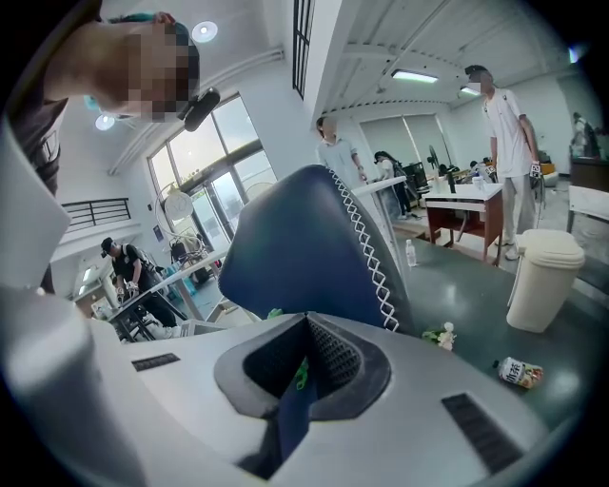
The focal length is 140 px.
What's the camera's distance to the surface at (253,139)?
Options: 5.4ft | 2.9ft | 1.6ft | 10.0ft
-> 10.0ft
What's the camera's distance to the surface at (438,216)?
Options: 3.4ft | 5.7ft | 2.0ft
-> 3.4ft
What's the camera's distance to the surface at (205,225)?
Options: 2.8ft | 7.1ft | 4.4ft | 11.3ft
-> 11.3ft
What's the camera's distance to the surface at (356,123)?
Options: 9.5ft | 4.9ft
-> 9.5ft
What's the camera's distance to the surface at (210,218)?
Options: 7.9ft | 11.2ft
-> 11.2ft
